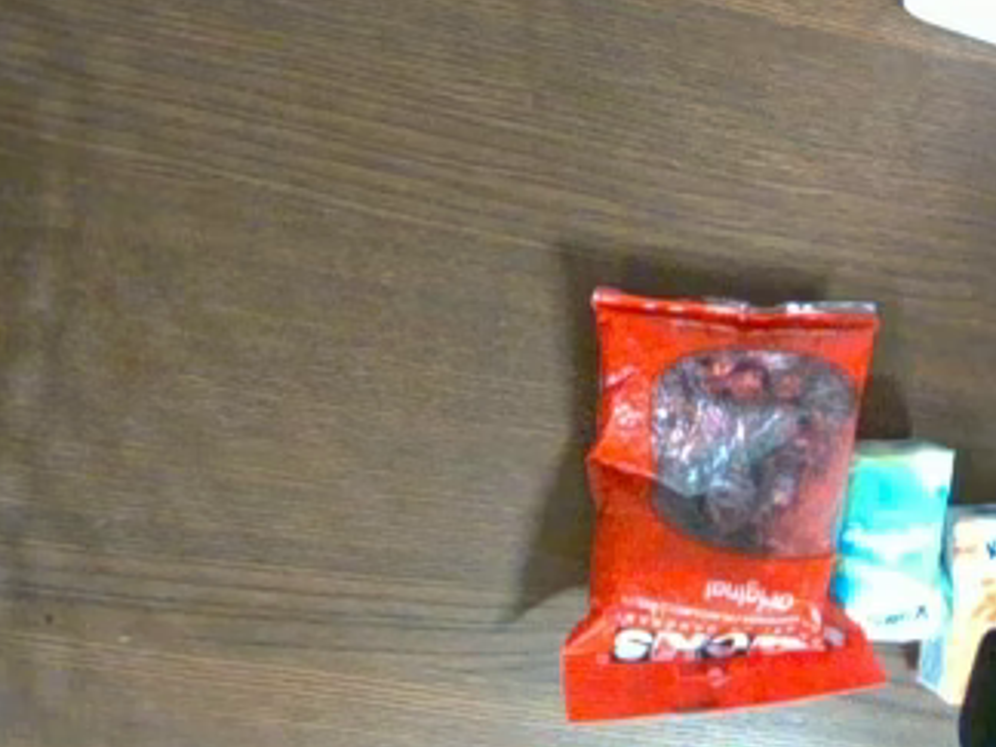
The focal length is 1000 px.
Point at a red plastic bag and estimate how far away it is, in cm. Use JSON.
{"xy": [714, 631], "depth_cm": 36.5}
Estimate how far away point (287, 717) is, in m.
0.39
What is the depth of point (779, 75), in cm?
39.8
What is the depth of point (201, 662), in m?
0.39
